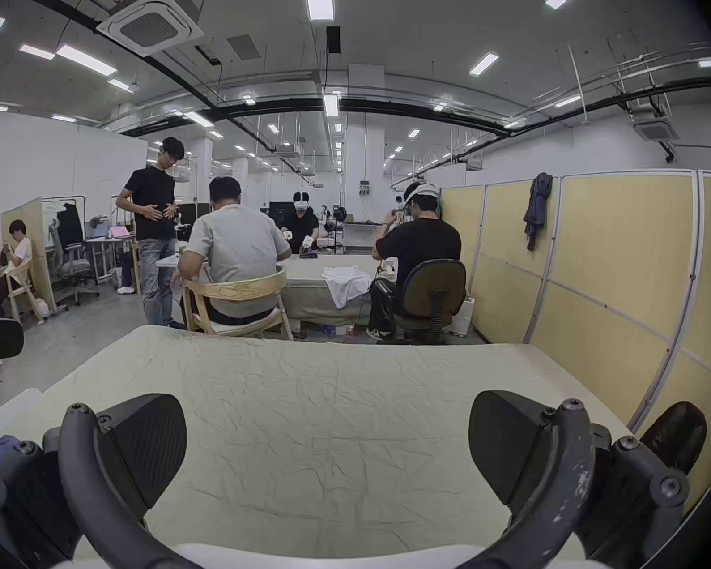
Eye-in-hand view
The point at (x=422, y=166) is at a depth of 7.4 m.
The camera depth at the point at (x=507, y=250) is 1.8 m.
Along the camera's viewing axis, the point at (x=380, y=60) is 4.9 m out.
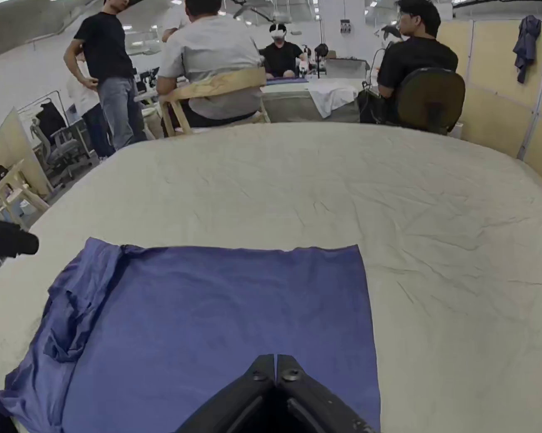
The point at (x=440, y=204) is at a depth of 0.4 m.
The camera depth at the point at (x=234, y=78) is 1.0 m.
Along the camera's viewing axis, the point at (x=324, y=175) is 0.5 m out.
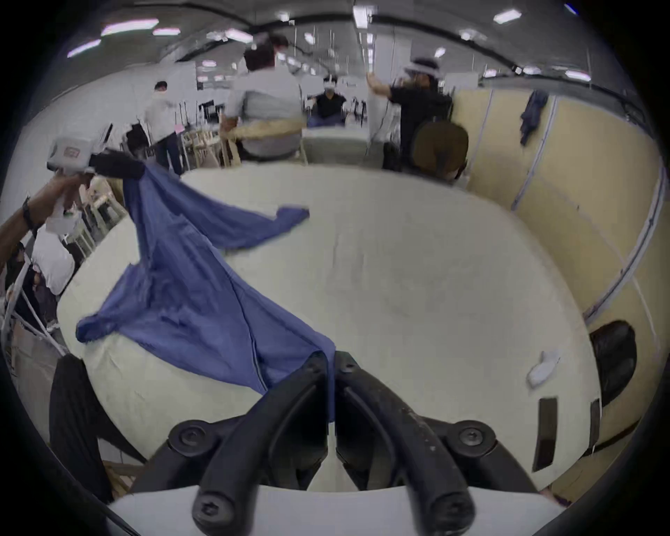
The point at (x=379, y=296) is at a depth of 0.4 m.
The camera depth at the point at (x=436, y=188) is 0.8 m.
Along the camera's viewing axis, the point at (x=428, y=189) is 0.8 m out.
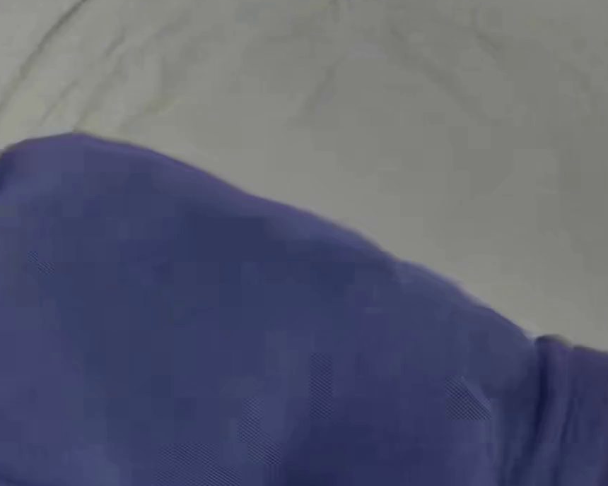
The point at (x=579, y=95) is at a depth of 0.2 m.
The camera depth at the point at (x=142, y=459) is 0.1 m.
Along the camera's viewing axis, the point at (x=375, y=381) is 0.1 m out.
